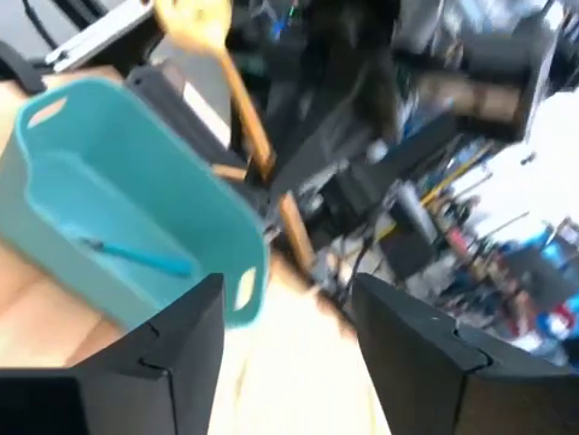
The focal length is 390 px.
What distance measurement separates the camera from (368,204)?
1.723ft

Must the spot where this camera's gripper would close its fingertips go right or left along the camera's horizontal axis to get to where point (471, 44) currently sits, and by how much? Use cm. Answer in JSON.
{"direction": "right", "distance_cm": 7.2}

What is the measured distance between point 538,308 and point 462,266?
775 mm

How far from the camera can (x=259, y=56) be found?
21.3cm

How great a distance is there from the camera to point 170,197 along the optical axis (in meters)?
0.373

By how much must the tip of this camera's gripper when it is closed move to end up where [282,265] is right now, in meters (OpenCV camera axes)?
(-0.012, 0.049, 0.451)

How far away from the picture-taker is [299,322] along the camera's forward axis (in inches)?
19.82

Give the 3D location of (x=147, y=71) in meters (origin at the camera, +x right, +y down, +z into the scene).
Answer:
(-0.145, -0.148, 0.387)

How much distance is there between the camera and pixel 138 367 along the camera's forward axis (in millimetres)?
55

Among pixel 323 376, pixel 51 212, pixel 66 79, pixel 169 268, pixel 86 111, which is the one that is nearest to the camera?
pixel 51 212

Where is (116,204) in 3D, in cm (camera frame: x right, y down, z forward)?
(-15.9, -1.2, 34.5)

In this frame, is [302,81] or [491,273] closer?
[302,81]

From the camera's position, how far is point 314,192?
0.580 meters

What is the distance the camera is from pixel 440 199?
4.562m

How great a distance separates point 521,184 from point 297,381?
4.494 metres

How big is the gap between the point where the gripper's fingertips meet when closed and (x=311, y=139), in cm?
9.7

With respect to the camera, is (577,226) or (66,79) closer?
(66,79)

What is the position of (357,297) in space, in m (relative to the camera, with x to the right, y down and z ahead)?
(0.018, 0.021, 0.104)

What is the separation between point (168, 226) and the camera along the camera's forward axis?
1.247 feet

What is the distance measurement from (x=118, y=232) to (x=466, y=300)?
4506 mm

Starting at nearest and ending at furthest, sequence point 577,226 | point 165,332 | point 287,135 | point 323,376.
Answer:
point 165,332 < point 287,135 < point 323,376 < point 577,226

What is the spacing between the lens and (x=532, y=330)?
387.1cm

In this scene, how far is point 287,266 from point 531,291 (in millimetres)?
4169

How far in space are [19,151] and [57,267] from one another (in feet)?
0.263

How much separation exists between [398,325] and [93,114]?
314 mm

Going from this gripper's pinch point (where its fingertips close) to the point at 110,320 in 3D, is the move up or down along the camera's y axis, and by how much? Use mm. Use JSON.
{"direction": "down", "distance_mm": 56}

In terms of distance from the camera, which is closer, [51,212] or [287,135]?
[287,135]
